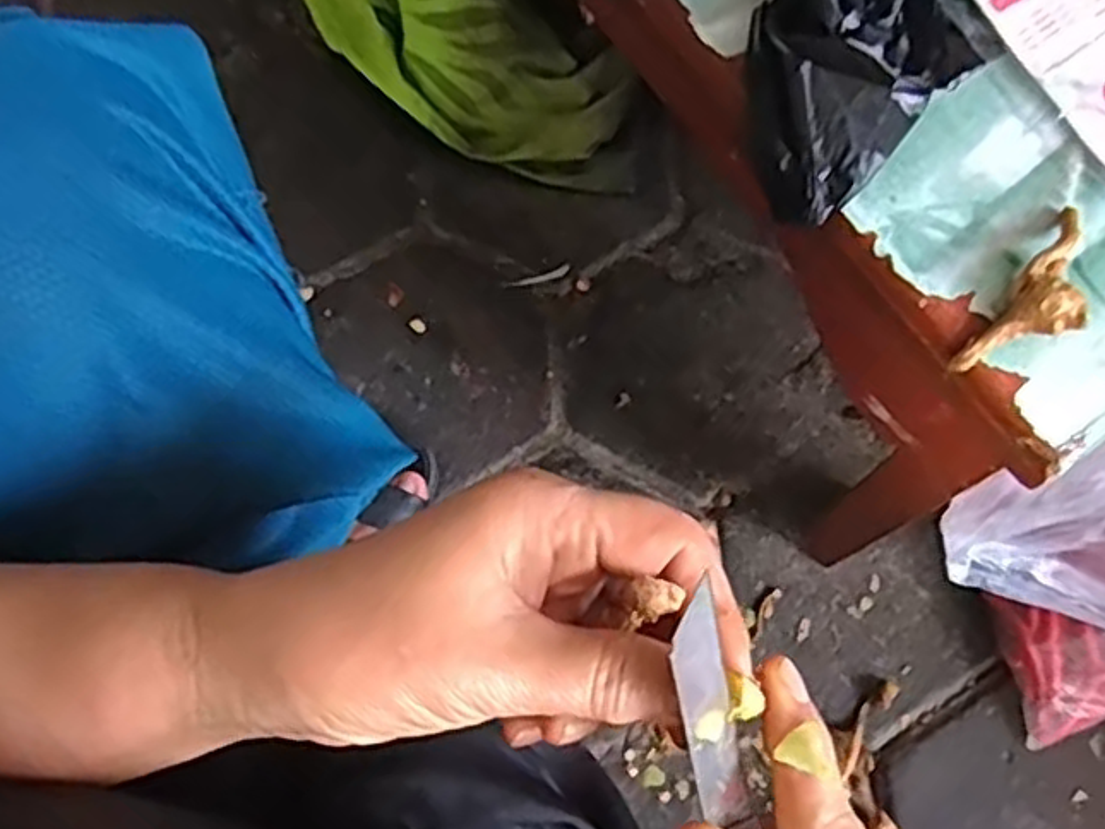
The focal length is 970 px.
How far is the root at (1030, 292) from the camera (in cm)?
35.6
